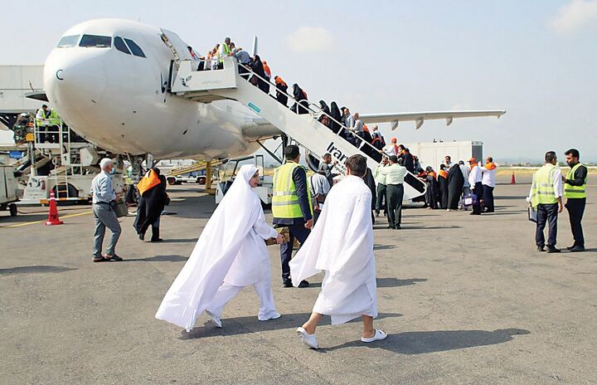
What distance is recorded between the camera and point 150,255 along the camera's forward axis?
898cm

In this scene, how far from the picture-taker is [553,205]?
8609 mm

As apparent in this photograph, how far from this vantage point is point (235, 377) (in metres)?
3.86

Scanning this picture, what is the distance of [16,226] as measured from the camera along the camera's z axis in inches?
532

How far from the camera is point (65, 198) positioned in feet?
59.2

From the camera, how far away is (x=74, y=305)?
591cm

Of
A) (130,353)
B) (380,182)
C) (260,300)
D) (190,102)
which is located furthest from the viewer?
(190,102)

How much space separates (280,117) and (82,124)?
17.7ft

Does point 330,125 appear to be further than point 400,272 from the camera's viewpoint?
Yes

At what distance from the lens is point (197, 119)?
16.7 m

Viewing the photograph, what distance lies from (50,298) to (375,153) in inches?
497

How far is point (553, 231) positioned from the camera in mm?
8602

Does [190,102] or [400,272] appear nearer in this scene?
[400,272]

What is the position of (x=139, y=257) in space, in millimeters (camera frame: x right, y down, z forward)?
(-2640, 1082, 8875)

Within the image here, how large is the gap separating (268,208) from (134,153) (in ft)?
14.8

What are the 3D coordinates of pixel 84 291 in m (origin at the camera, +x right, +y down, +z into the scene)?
(-2.62, 1.22, 6.55)

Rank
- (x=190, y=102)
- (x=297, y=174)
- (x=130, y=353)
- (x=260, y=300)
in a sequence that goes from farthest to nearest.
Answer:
(x=190, y=102)
(x=297, y=174)
(x=260, y=300)
(x=130, y=353)

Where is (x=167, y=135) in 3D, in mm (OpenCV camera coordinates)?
(-3746, -1629, 15312)

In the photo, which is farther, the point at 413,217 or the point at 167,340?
the point at 413,217

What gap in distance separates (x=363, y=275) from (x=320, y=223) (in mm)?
613

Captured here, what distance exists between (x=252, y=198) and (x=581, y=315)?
3.40 meters

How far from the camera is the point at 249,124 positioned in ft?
68.3

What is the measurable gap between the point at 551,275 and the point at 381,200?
766 centimetres
